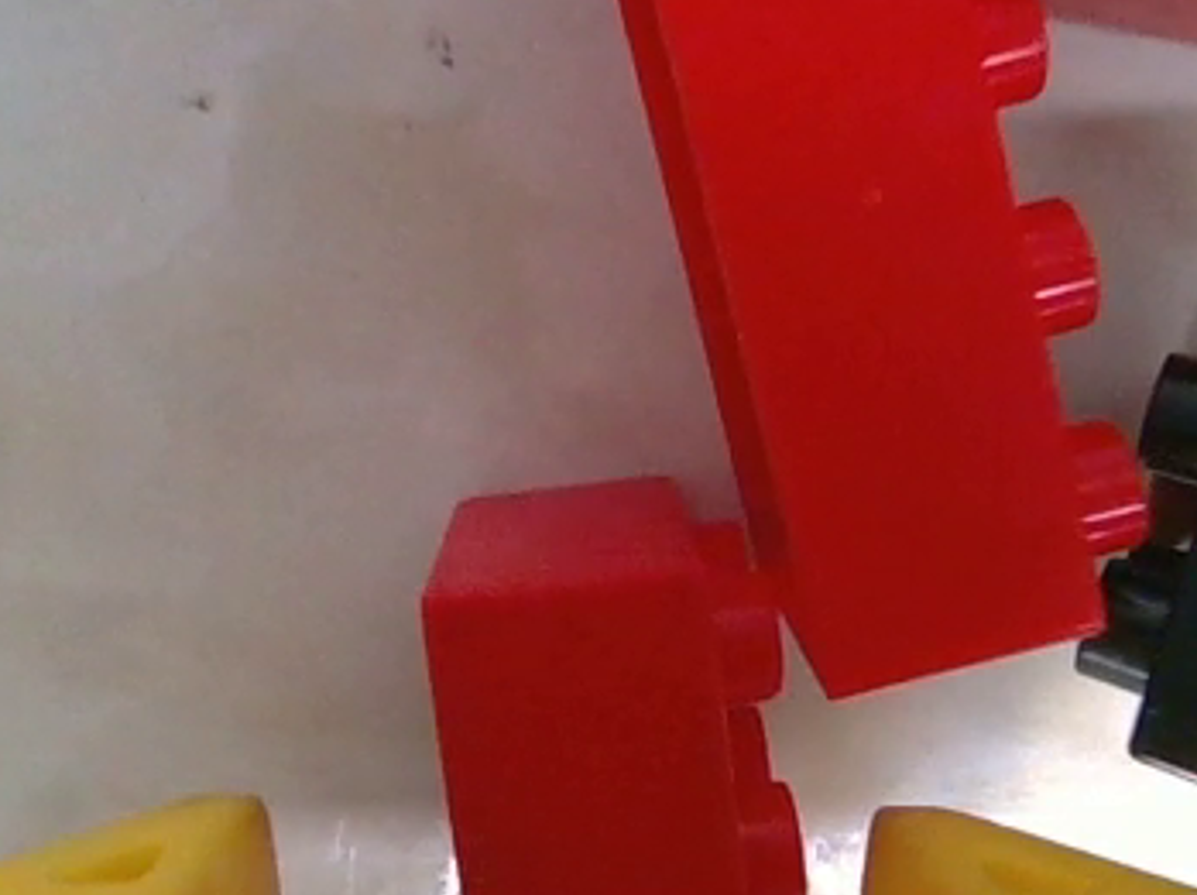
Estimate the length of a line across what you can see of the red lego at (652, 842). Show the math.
True size ~ 2.4 cm
Edges: (461, 864), (798, 827)
Size in pixels = sqrt((798 - 461)**2 + (864 - 827)**2) = 339 px
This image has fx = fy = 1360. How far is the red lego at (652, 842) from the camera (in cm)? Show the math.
Distance from the camera = focal length * true size / size in pixels = 1360 * 2.4 / 339 = 9.6 cm
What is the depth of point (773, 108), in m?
0.08
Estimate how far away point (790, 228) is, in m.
0.09
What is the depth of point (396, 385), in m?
0.12
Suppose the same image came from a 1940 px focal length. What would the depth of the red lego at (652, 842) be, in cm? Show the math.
Distance from the camera = focal length * true size / size in pixels = 1940 * 2.4 / 339 = 13.7 cm
